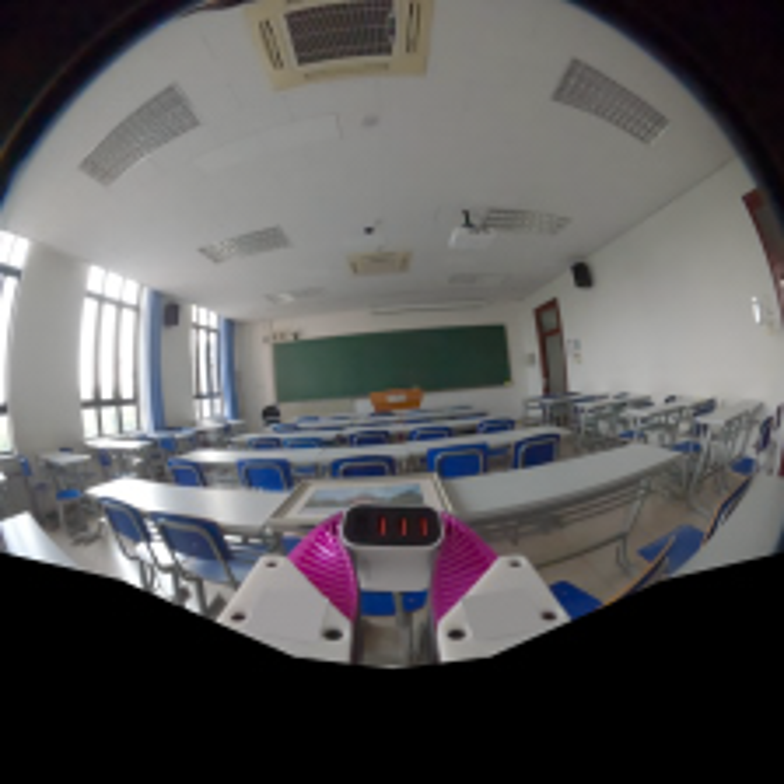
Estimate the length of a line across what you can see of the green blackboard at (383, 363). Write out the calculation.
True span ≈ 535.7 cm
Opposite edges: (278, 371), (505, 354)
Span in pixels = √((505 − 278)² + (371 − 354)²) = 228 px
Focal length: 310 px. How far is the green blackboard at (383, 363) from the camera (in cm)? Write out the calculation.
Depth = focal length × true span / span in pixels = 310 × 535.7 / 228 = 728.4 cm
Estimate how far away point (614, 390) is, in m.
3.957
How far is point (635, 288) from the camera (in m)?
3.081
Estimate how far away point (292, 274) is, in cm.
439.4
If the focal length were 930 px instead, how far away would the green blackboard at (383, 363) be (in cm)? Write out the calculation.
Depth = focal length × true span / span in pixels = 930 × 535.7 / 228 = 2185.1 cm
